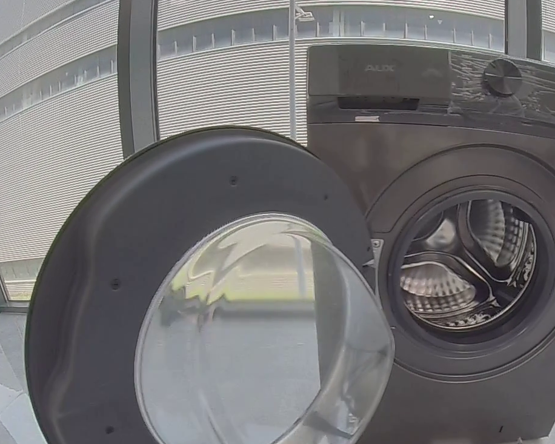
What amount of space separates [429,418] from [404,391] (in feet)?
0.351

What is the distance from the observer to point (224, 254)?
29.0 cm

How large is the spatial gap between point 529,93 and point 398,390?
0.599 metres

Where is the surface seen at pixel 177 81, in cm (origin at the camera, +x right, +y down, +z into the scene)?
(-43.4, -59.8, 134.1)

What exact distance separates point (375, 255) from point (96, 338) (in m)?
0.409

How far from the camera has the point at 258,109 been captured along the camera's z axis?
50.44 inches

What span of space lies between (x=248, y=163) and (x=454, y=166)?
1.073 feet

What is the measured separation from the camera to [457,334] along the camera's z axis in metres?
0.536

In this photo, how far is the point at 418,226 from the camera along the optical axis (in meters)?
0.466

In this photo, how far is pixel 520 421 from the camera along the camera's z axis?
0.485 metres

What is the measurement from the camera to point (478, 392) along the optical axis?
1.631 ft

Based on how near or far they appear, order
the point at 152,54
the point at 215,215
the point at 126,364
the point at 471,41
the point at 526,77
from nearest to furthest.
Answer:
the point at 126,364 → the point at 215,215 → the point at 526,77 → the point at 471,41 → the point at 152,54

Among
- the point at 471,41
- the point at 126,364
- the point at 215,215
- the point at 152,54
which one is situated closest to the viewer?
the point at 126,364

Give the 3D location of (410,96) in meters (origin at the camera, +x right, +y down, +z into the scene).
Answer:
(0.183, -0.192, 0.432)

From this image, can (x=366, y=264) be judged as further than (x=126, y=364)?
Yes

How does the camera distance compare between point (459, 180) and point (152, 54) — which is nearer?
point (459, 180)

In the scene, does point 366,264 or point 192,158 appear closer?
point 192,158

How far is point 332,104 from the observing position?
476 millimetres

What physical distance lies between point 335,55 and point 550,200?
41.7 cm

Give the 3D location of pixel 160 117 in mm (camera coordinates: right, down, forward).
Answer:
(-516, -459, 1393)

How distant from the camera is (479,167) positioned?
1.412 ft

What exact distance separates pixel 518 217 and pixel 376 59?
34.2 cm

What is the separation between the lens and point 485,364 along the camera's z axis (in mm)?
471
